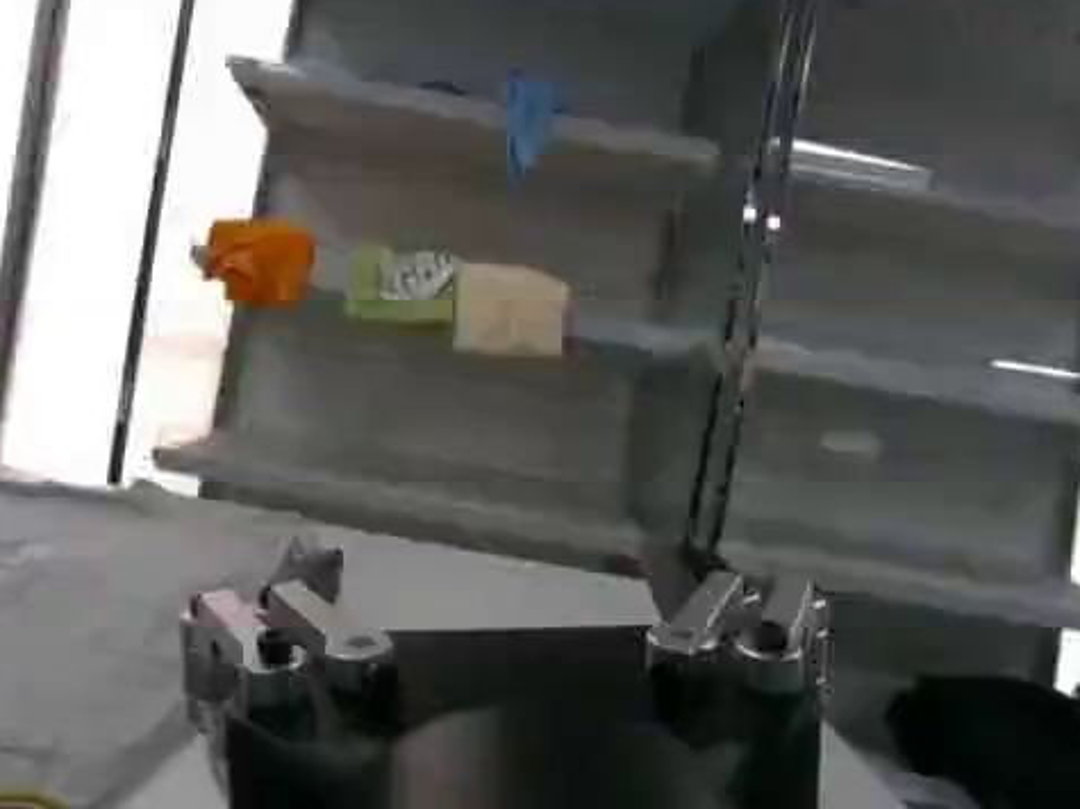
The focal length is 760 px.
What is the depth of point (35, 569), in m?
0.53
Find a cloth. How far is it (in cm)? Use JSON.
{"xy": [512, 298], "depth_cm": 129.8}
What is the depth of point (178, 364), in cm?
159.4
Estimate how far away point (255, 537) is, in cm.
69.5
